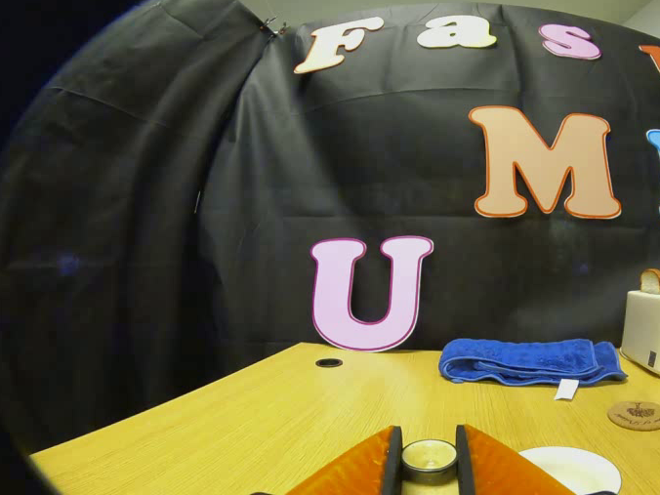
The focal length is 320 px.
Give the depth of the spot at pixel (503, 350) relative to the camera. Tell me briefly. Depth: 489 mm.
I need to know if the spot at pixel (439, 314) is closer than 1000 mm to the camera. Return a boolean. True
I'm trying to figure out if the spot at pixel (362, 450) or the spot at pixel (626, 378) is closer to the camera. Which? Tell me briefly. Pretty sure it's the spot at pixel (362, 450).
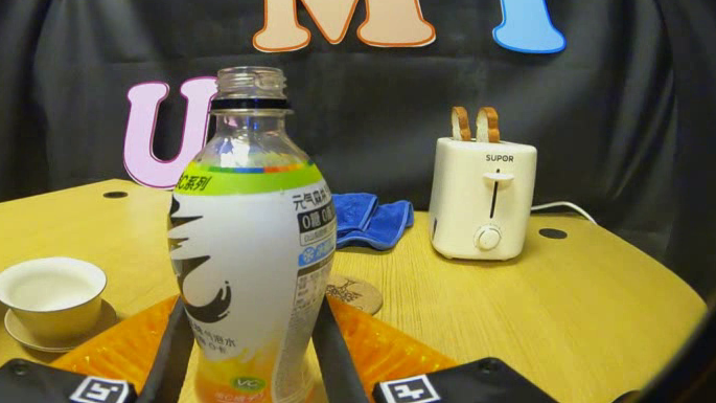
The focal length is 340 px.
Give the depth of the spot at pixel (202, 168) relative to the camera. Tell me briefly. Depth: 94 mm.
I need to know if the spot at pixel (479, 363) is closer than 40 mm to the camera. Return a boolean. False
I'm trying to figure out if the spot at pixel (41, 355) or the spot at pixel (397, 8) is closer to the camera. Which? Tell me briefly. Pretty sure it's the spot at pixel (41, 355).
